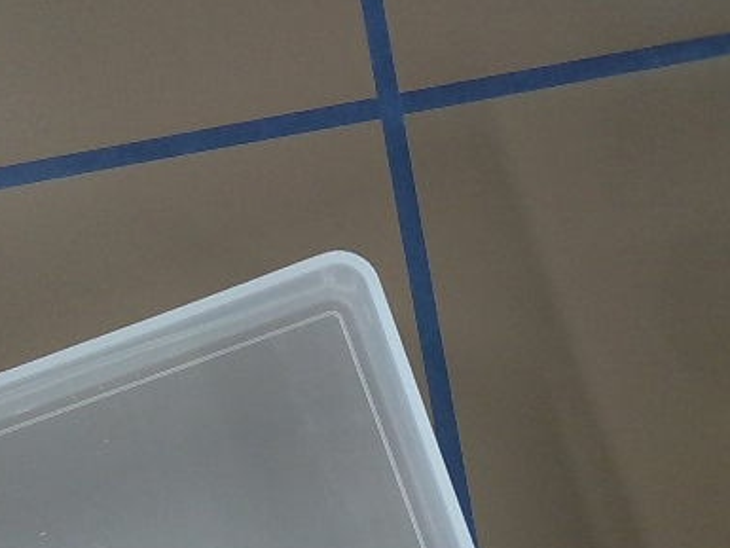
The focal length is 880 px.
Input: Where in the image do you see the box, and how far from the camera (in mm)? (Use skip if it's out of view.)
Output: (236,507), 396 millimeters
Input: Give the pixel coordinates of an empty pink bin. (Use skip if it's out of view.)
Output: skip
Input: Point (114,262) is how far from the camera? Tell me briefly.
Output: Estimated at 403 millimeters.
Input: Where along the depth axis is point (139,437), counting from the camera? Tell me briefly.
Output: It's about 397 millimeters away.
